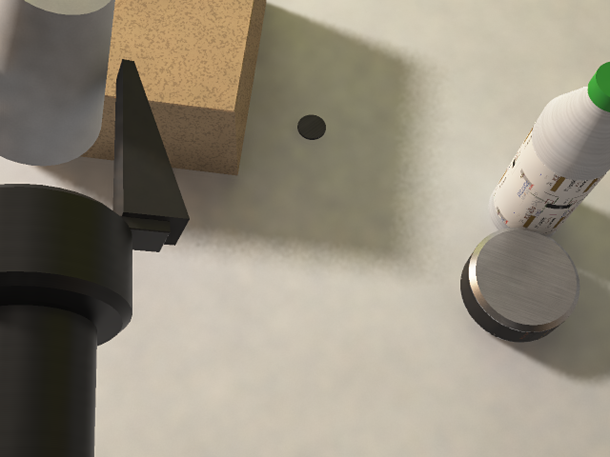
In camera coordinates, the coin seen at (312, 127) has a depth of 25.5 inches.
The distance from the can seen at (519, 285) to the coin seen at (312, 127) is 8.7 inches.
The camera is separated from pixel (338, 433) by 21.3 inches.
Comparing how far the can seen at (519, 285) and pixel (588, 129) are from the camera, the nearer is pixel (588, 129).
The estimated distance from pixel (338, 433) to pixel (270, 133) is 10.2 inches.
